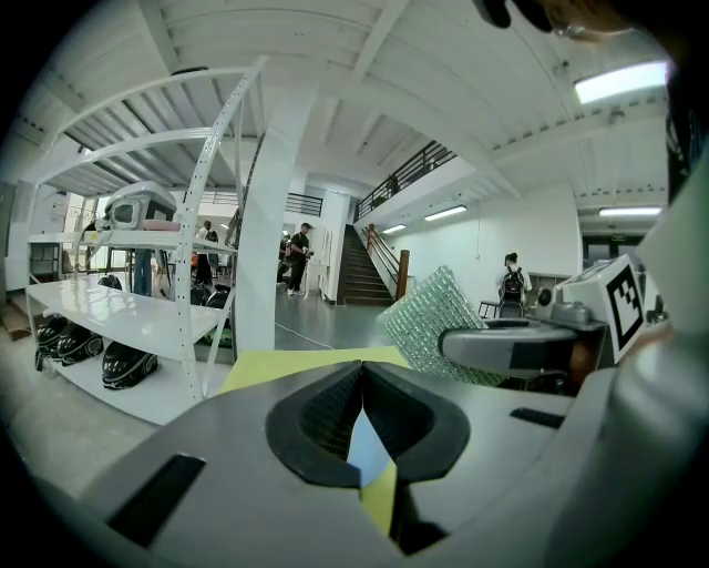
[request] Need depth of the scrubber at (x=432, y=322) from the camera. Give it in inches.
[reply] 5.1 in
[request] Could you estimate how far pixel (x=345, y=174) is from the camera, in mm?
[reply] 5670 mm
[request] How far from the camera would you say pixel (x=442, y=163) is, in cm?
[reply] 283.8 cm
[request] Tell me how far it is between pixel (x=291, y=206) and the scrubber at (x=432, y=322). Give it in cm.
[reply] 699.4 cm
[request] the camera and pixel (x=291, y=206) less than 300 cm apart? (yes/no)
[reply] no
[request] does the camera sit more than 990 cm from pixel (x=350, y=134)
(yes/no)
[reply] no
